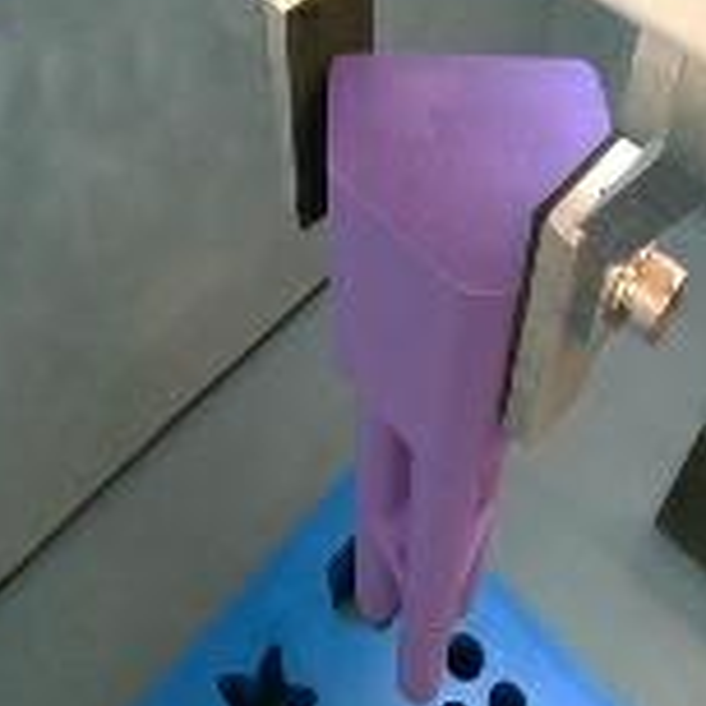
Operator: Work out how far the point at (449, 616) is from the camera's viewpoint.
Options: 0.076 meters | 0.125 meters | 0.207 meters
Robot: 0.207 meters
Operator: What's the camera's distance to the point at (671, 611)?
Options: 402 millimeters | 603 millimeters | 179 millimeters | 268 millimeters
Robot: 402 millimeters
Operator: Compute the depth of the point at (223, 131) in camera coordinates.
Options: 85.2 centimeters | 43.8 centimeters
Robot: 43.8 centimeters
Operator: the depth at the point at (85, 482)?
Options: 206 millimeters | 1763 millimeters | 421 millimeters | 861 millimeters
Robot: 421 millimeters
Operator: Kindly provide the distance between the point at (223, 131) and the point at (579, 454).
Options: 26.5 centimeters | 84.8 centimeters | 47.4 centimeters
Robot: 26.5 centimeters
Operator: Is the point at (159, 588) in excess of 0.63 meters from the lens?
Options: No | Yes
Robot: No
